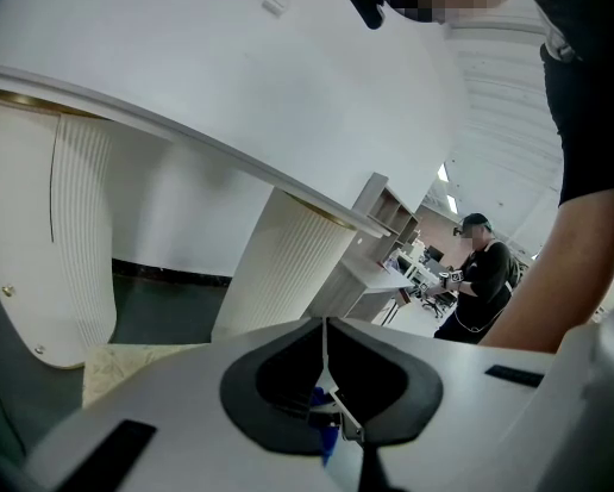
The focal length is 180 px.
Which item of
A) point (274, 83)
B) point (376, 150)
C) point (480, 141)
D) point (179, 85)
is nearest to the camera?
point (179, 85)

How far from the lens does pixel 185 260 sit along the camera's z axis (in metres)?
0.810

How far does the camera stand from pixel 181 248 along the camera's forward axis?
77.0 cm

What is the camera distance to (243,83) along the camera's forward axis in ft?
1.665

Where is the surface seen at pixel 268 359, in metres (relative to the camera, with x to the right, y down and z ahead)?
(-0.016, 0.046, 0.067)

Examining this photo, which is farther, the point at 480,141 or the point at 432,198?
the point at 432,198

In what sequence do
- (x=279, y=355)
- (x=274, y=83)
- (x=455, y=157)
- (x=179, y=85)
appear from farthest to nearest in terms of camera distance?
(x=455, y=157) → (x=274, y=83) → (x=179, y=85) → (x=279, y=355)

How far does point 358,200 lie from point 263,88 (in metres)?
0.819

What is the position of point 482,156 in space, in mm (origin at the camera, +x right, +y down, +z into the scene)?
(2530, -1249, 1706)

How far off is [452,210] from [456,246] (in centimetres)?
89.9

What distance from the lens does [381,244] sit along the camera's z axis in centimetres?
148.6

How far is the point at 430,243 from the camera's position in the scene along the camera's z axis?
3.990 meters

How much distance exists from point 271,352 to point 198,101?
0.790 metres

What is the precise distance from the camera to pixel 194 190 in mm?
663

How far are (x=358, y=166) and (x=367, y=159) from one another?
75 millimetres

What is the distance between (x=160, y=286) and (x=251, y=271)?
64.0cm

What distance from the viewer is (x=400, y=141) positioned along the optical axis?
1009mm

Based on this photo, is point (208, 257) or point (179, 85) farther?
point (208, 257)

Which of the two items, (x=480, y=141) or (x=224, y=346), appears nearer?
(x=224, y=346)

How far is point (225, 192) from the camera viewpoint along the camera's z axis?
73.2 centimetres

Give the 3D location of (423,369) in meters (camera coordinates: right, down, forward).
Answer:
(0.042, 0.048, 0.053)

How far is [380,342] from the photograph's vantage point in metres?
0.077

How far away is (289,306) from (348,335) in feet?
1.610
